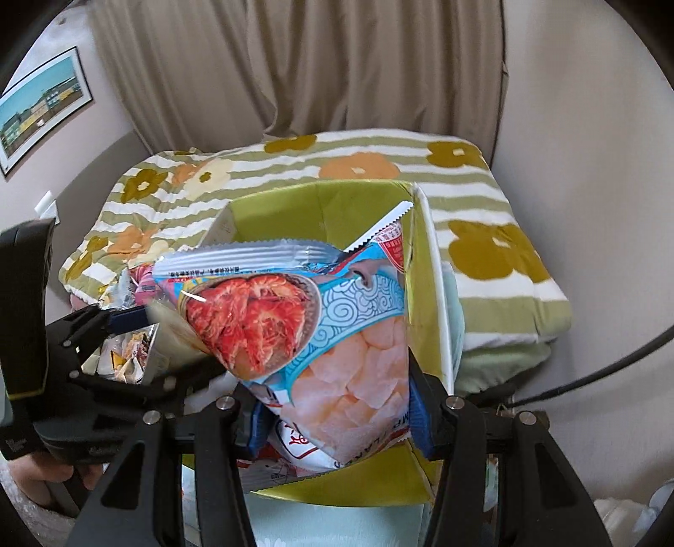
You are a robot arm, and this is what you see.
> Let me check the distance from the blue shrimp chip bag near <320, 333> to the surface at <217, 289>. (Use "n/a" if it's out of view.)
0.04 metres.
